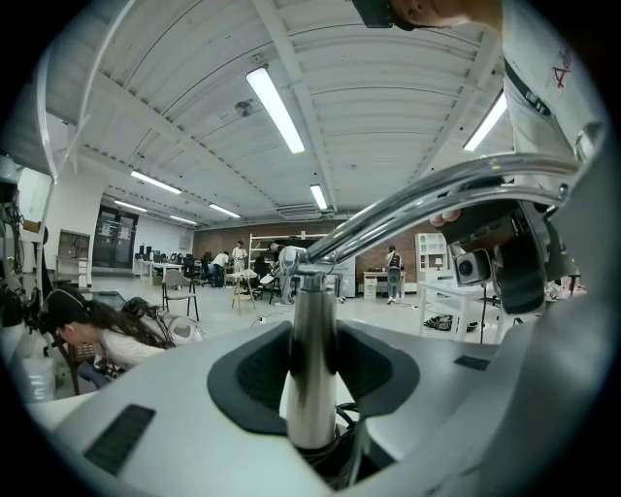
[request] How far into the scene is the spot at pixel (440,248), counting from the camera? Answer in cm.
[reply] 366.2 cm.
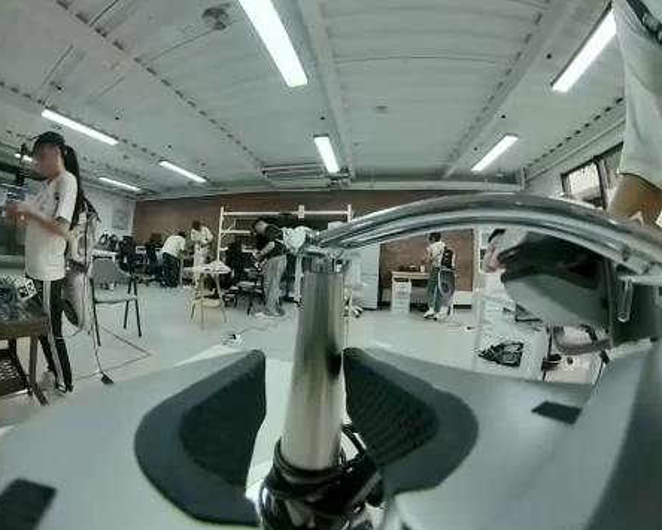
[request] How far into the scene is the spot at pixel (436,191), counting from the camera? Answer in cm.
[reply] 438.6 cm.
